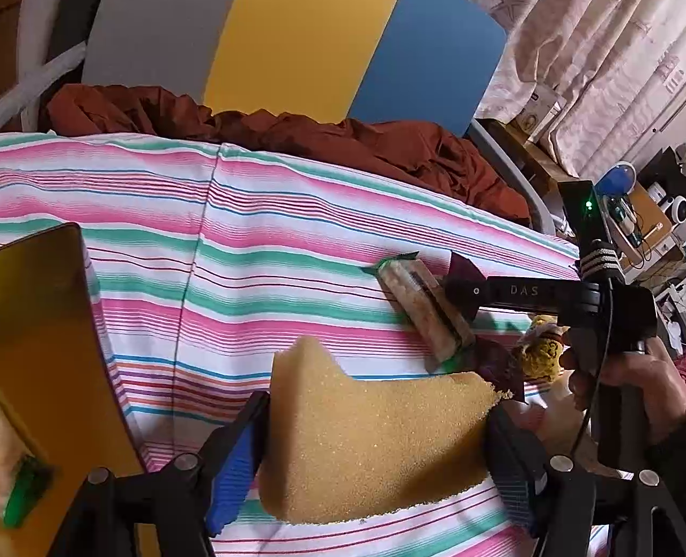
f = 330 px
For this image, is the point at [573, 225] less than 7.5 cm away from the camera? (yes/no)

no

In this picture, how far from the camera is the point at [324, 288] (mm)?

Close to 260 mm.

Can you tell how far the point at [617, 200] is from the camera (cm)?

135.0 cm, roughly.

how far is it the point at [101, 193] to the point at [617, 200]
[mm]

Around 2116 mm.

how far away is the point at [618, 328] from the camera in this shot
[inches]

6.0 in, roughly.

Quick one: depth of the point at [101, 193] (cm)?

The camera is 23.1 cm from the point at [101, 193].

